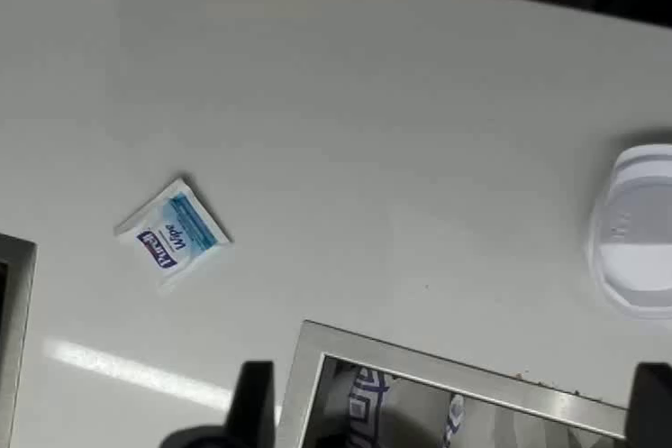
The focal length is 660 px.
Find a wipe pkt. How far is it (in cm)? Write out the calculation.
Location: (172, 233)
Edge pixels: (147, 202), (195, 261)
Apparent size = √((195 - 147)² + (261 - 202)²) = 76 px
Real size ≈ 4.7 cm
Depth = focal length × real size / apparent size = 660 × 4.7 / 76 = 40.8 cm
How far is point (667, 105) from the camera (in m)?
0.35
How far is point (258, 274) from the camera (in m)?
0.41
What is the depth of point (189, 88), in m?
0.40
